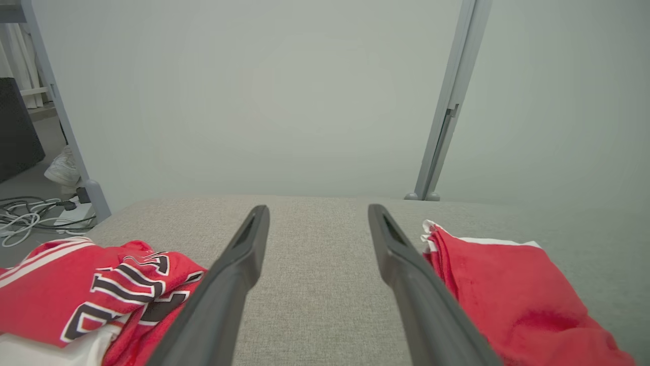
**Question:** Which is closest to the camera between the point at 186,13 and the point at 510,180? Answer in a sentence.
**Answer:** I'd say the point at 186,13.

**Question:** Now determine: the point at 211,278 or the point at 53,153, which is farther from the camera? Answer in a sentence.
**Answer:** The point at 53,153 is the farther one.

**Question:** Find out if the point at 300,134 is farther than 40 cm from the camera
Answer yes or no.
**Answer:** yes

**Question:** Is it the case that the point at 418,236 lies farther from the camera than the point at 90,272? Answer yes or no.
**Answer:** yes

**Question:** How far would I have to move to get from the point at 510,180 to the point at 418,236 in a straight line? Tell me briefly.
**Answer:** About 61.4 cm.

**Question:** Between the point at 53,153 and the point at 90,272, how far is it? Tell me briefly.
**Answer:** Estimated: 202.8 cm.

